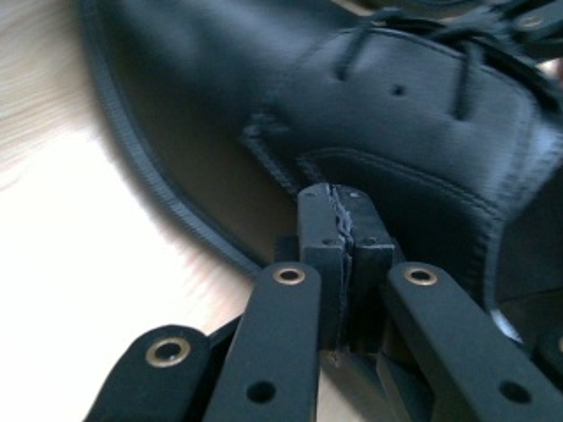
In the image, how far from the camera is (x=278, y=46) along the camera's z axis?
0.416ft

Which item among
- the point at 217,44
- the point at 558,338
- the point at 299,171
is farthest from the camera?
the point at 217,44

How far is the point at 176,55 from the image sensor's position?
5.48 inches

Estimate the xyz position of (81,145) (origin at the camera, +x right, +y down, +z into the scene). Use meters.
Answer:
(-0.078, -0.026, 0.151)

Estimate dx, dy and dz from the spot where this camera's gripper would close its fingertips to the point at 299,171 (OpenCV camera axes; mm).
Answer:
(-8, -14, 2)

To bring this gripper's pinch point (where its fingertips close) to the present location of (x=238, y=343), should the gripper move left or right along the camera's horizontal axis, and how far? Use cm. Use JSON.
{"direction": "left", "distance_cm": 1.9}

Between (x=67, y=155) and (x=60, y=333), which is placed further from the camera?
(x=67, y=155)

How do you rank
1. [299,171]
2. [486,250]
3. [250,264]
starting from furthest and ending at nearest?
[250,264], [299,171], [486,250]

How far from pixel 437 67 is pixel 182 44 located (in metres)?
0.090

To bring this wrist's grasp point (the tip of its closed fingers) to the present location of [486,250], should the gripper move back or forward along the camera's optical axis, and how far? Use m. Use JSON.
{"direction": "back", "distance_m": 0.020}

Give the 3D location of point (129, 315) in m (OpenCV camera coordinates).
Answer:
(-0.054, 0.037, 0.137)

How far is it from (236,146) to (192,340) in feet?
0.261

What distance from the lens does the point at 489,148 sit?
0.344 ft

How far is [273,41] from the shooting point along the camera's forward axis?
0.128 m

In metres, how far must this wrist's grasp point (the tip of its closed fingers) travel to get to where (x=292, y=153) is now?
0.021

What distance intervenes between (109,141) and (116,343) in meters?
0.079

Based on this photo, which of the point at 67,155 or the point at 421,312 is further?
the point at 67,155

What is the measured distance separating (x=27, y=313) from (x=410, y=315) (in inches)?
4.79

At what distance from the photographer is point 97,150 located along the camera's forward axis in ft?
0.502

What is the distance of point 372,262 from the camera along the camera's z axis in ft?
0.265

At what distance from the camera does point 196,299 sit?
0.488 ft

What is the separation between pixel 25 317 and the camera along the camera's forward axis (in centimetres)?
12.4

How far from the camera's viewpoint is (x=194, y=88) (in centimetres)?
13.7

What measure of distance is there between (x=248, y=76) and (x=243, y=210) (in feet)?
0.149

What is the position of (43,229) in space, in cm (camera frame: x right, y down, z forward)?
(-8.3, 0.6, 13.5)

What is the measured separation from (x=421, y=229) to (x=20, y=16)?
0.583 feet

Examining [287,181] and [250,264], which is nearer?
[287,181]
